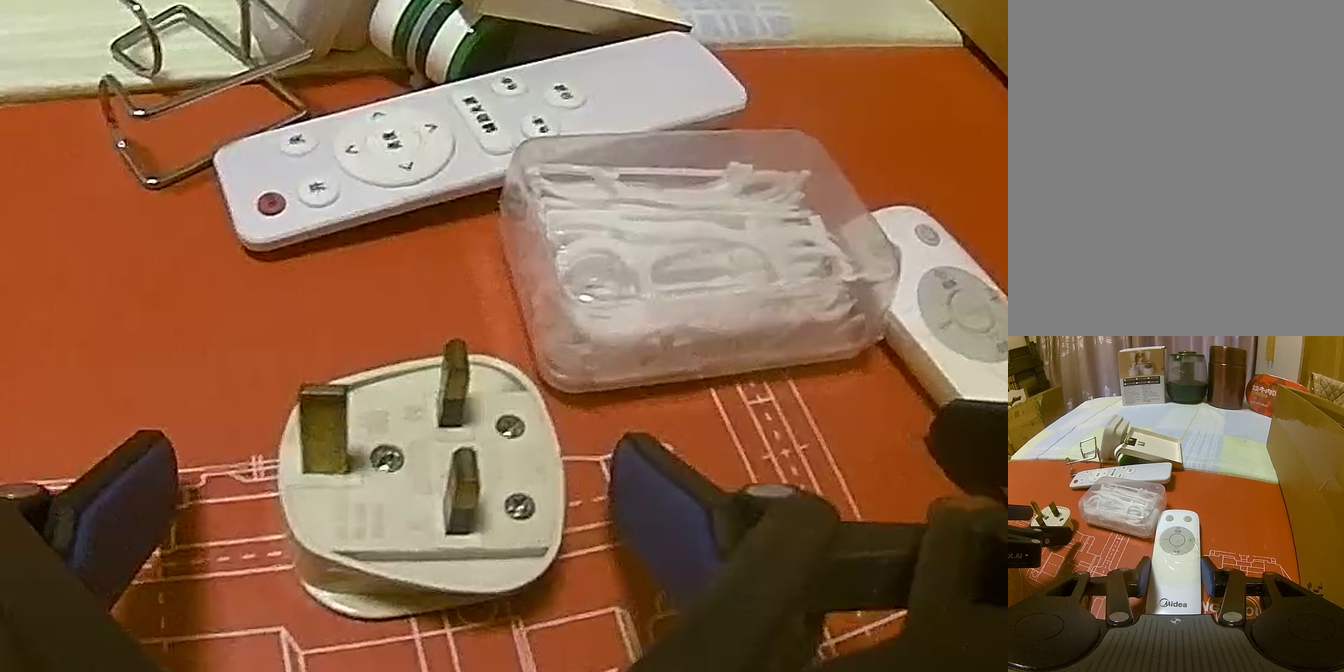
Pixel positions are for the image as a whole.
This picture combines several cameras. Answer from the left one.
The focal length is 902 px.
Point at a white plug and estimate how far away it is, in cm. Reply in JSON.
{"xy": [420, 487], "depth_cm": 15.0}
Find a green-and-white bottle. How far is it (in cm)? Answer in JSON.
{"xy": [431, 32], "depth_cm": 24.8}
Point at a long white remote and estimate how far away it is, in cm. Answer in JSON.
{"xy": [481, 140], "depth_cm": 22.6}
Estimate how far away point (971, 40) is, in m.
0.308
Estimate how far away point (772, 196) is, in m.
0.205
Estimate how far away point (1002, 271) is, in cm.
22.4
